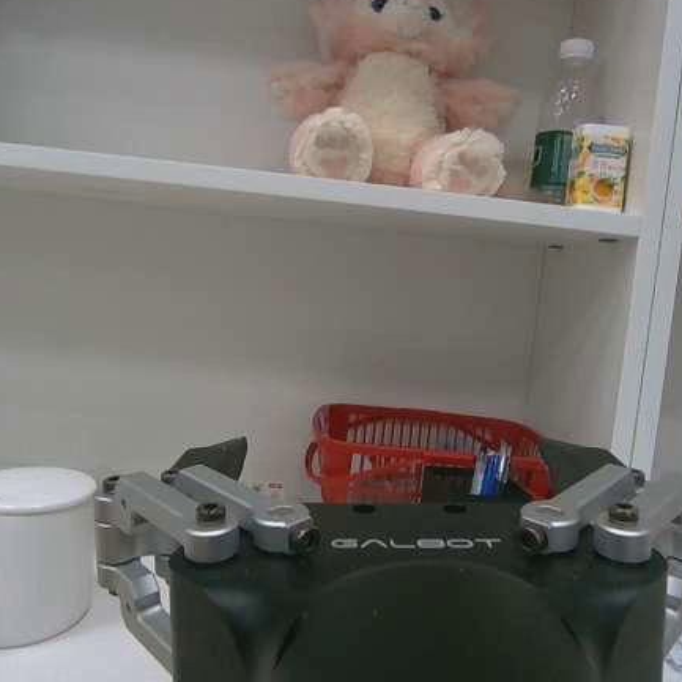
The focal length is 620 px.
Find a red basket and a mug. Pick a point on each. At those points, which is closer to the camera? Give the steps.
Red basket: at (427, 455), depth ~ 56.2 cm
Mug: at (13, 553), depth ~ 40.3 cm
Depths: 40.3 < 56.2
Answer: mug
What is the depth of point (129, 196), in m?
0.623
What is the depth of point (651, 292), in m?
0.514
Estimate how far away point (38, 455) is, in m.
0.740
